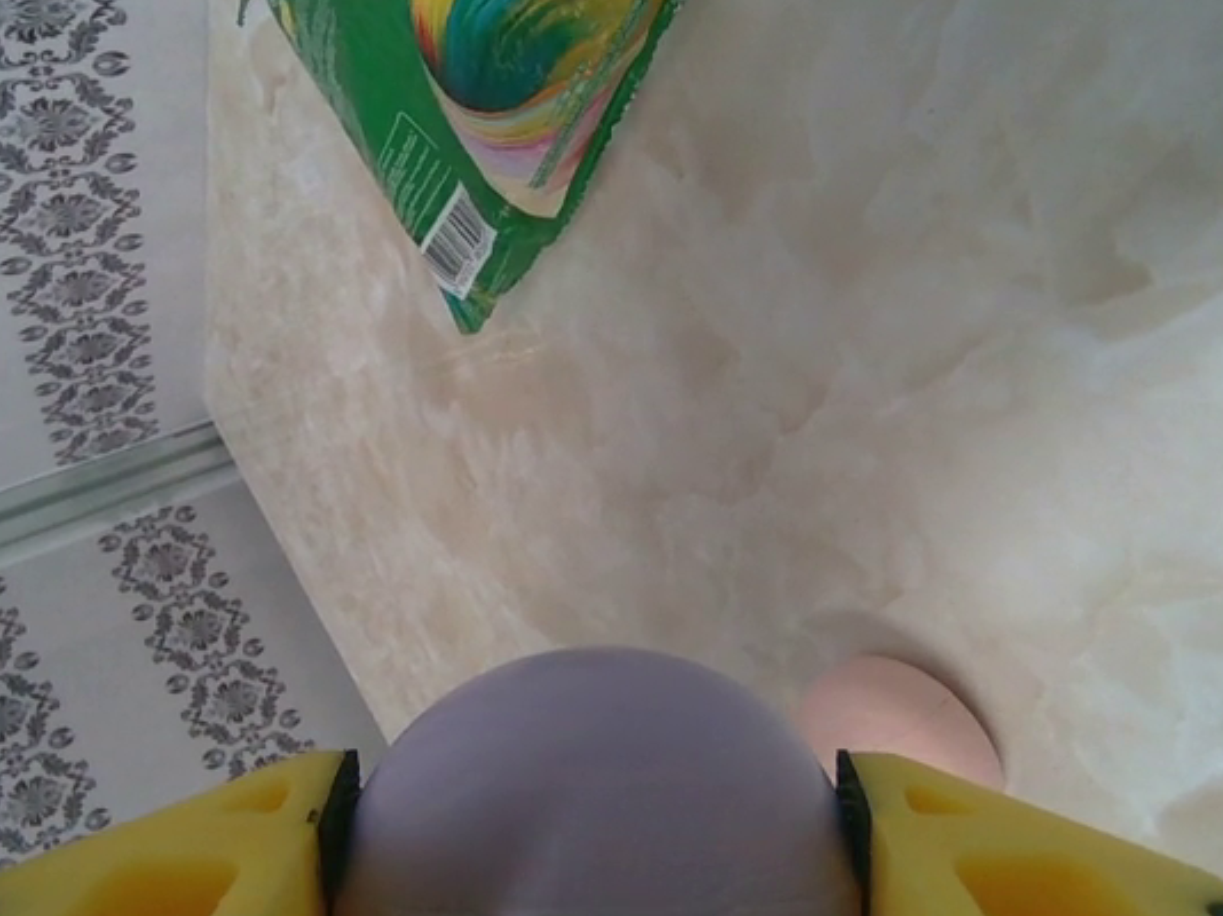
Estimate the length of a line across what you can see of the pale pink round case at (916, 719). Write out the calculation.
Real size ≈ 4.0 cm
Edge pixels: (801, 706), (983, 727)
Size in the image = √((983 − 801)² + (727 − 706)²) = 183 px
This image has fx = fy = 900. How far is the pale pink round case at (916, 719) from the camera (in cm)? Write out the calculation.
Depth = focal length × real size / size in the image = 900 × 4.0 / 183 = 19.7 cm
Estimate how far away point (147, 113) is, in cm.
42.3
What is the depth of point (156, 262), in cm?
51.4
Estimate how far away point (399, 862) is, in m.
0.073
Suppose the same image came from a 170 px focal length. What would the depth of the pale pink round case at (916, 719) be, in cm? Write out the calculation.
Depth = focal length × real size / size in the image = 170 × 4.0 / 183 = 3.7 cm
